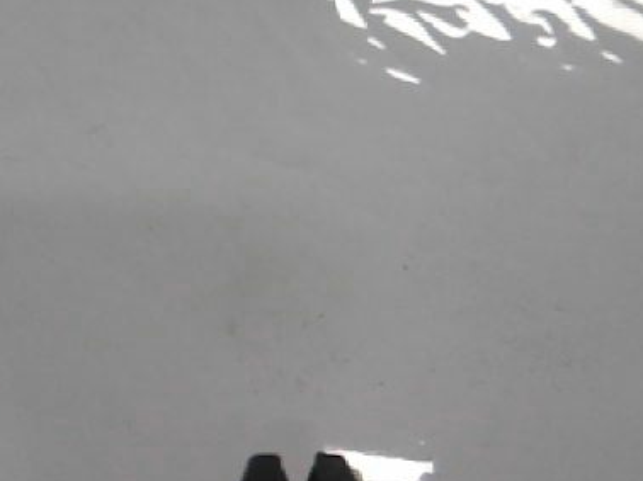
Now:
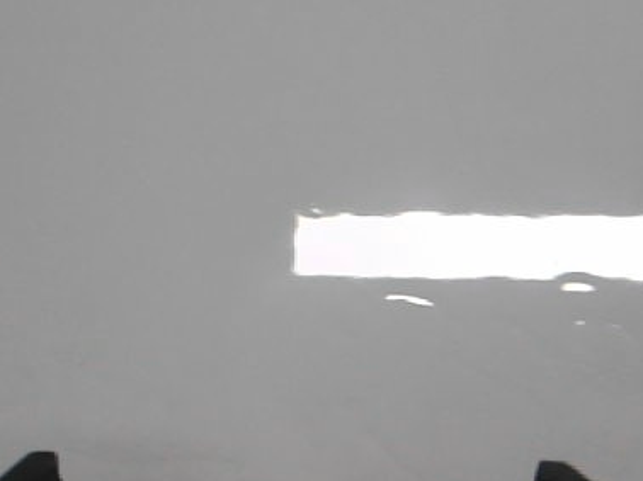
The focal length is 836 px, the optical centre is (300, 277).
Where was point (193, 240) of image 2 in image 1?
out of view
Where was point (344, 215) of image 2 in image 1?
out of view
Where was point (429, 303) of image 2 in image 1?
out of view
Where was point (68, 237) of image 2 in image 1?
out of view
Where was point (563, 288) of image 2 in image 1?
out of view
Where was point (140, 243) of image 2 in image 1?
out of view
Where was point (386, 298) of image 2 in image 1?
out of view
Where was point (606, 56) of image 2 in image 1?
out of view
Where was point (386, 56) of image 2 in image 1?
out of view
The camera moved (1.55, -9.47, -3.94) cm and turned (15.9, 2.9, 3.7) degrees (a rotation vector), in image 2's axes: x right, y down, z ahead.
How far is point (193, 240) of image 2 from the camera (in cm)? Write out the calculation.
In image 1: out of view, so can't triangulate
Estimated depth ≈ 22.6 cm
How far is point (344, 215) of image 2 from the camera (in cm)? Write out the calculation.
In image 1: out of view, so can't triangulate
Estimated depth ≈ 23.3 cm
